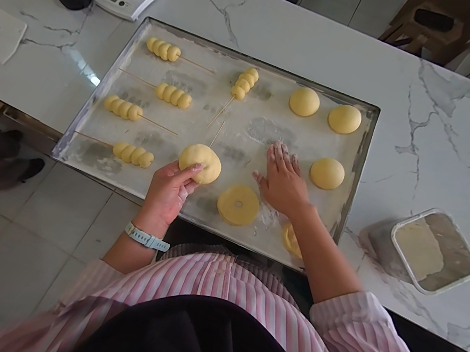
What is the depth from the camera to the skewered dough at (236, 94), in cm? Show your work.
Edges: (255, 68), (208, 127)
True span across the line of sight ≈ 17.4 cm
Span in pixels = √((255 - 208)² + (127 - 68)²) = 75 px
Focal length ≈ 220 px
Depth = focal length × true span / span in pixels = 220 × 17.4 / 75 = 51.0 cm
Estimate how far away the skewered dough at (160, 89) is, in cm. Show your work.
Edges: (118, 69), (191, 102)
True span across the line of sight ≈ 18.5 cm
Span in pixels = √((191 - 118)² + (102 - 69)²) = 80 px
Depth = focal length × true span / span in pixels = 220 × 18.5 / 80 = 50.9 cm
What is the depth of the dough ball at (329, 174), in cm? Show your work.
Edges: (309, 173), (344, 173)
True span across the line of sight ≈ 7.5 cm
Span in pixels = 344 - 309 = 35 px
Depth = focal length × true span / span in pixels = 220 × 7.5 / 35 = 47.1 cm
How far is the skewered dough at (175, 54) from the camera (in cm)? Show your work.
Edges: (146, 45), (215, 72)
True span across the line of sight ≈ 17.8 cm
Span in pixels = √((215 - 146)² + (72 - 45)²) = 74 px
Depth = focal length × true span / span in pixels = 220 × 17.8 / 74 = 52.9 cm
